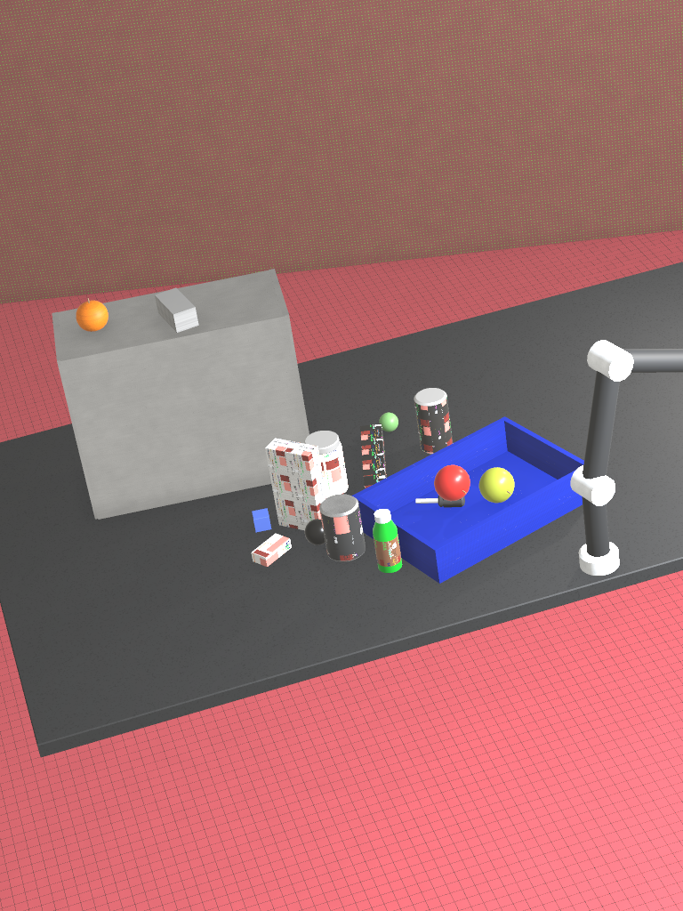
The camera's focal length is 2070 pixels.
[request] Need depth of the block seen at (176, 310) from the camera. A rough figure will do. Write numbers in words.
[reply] Three hundred ninety-six centimetres.
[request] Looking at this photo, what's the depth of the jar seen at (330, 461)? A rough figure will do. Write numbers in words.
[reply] Four hundred three centimetres.
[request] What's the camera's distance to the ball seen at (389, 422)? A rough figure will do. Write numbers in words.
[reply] Four hundred twenty-four centimetres.
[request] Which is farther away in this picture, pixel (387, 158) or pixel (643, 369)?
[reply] Pixel (387, 158).
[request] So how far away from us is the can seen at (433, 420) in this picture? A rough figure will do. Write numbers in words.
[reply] Four hundred twelve centimetres.
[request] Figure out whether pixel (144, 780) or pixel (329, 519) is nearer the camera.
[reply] Pixel (329, 519).
